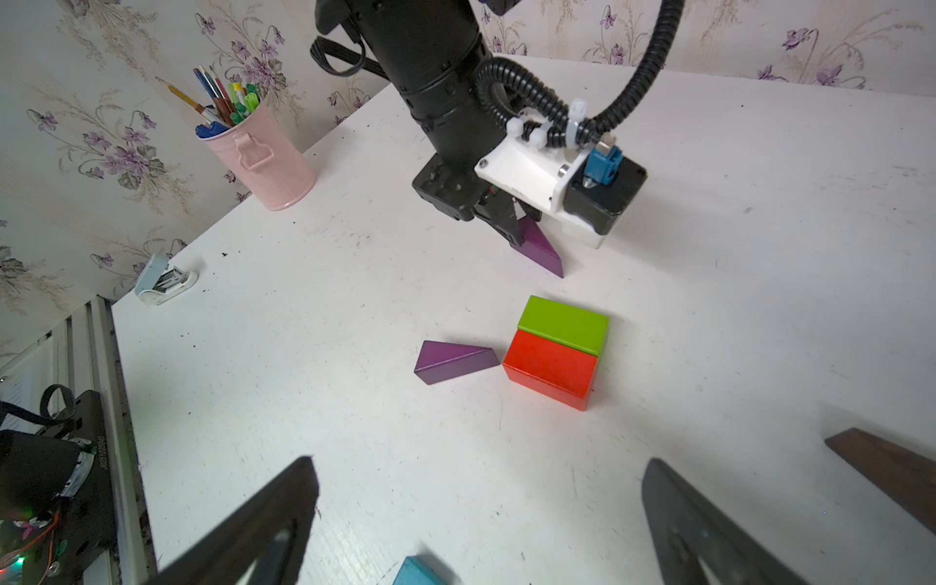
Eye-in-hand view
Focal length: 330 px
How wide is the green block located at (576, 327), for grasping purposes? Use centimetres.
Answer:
Approximately 2.8 centimetres.
